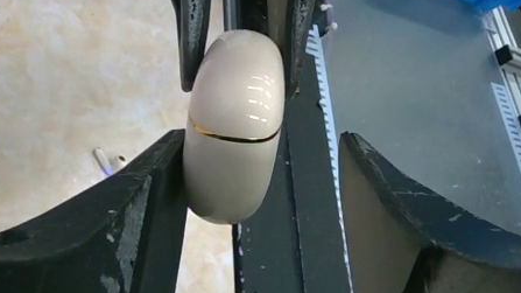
[INFO] the charging case at (230, 128) width, estimated: 0.02 meters
[INFO] the charging case at (230, 128) camera distance: 0.11 meters
[INFO] length estimate for the charging case at (230, 128): 0.05 meters
